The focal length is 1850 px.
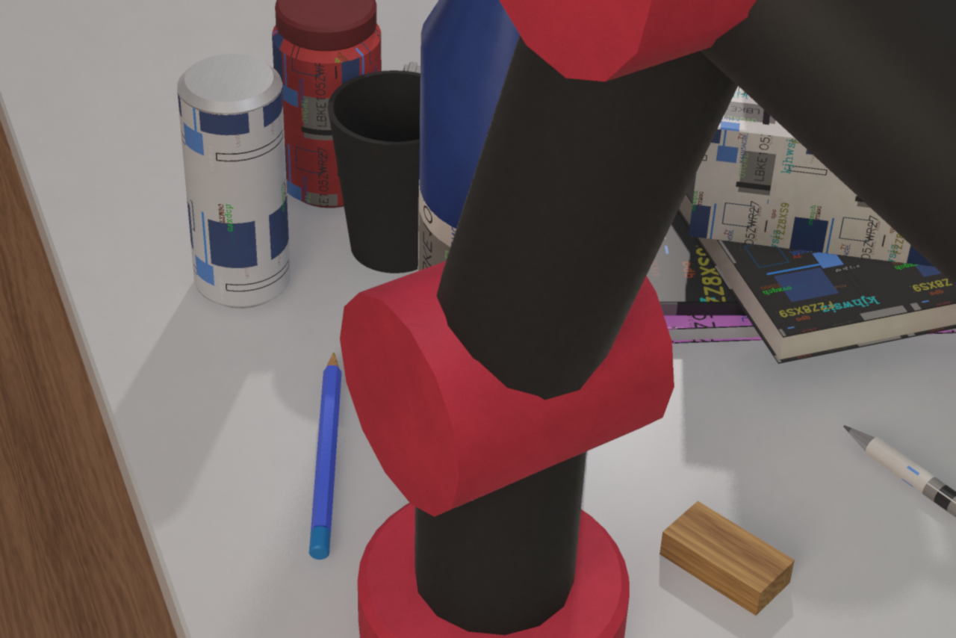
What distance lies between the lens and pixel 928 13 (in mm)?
502

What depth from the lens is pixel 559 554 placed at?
779 millimetres

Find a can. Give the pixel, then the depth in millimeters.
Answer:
[235, 178], 949 millimeters

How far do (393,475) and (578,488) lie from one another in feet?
0.26

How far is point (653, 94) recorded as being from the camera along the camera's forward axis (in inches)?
21.71

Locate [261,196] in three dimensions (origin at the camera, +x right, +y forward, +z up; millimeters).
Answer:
(-113, 962, 64)

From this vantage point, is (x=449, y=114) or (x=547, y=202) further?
(x=449, y=114)

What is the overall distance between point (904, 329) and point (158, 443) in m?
0.39

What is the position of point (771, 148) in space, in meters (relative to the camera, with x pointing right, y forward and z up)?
(0.153, 0.961, 0.089)

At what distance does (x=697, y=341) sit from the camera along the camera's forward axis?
39.32 inches

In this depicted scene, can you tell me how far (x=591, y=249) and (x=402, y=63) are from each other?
611 millimetres

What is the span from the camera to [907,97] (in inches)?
19.93

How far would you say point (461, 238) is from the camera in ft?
2.17

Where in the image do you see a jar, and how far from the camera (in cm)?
(310, 78), 101.9 cm

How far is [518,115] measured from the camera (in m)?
0.59

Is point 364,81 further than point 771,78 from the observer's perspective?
Yes

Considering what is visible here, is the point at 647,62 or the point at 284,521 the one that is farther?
the point at 284,521

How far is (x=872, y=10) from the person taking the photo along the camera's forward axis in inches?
19.71

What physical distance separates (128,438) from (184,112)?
16.7 cm
